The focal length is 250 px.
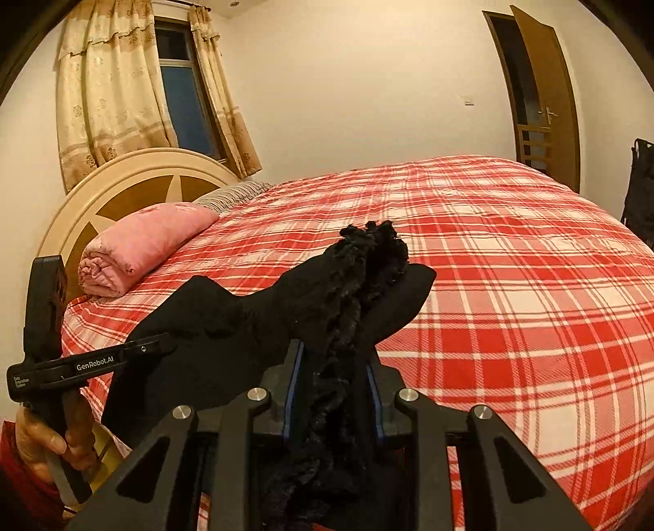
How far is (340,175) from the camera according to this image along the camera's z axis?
4.357 feet

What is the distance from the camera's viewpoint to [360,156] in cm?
197.3

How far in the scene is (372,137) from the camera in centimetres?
190.1

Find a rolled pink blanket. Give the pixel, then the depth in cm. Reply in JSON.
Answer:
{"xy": [139, 245], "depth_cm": 64.8}

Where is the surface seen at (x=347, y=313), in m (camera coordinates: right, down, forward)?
(0.008, 0.015, 0.108)

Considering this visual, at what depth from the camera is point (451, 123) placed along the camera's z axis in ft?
5.761

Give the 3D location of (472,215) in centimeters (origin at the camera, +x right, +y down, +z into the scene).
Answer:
(32.2, -14.7, 49.0)

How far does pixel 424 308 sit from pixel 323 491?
0.856ft

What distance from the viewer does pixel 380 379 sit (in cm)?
8.4

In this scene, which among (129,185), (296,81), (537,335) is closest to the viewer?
(537,335)

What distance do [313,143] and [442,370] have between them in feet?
6.958

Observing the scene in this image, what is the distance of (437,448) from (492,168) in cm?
119.8

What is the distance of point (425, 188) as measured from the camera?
0.750 meters

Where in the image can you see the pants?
(229, 323)

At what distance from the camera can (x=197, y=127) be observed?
1.496 metres

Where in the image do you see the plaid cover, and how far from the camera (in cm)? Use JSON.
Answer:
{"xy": [511, 266], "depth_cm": 31.4}

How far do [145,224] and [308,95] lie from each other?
1783 millimetres

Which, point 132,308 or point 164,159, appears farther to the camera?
point 164,159

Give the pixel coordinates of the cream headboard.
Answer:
(123,184)

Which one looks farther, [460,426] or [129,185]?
[129,185]

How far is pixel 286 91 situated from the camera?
1.700 m
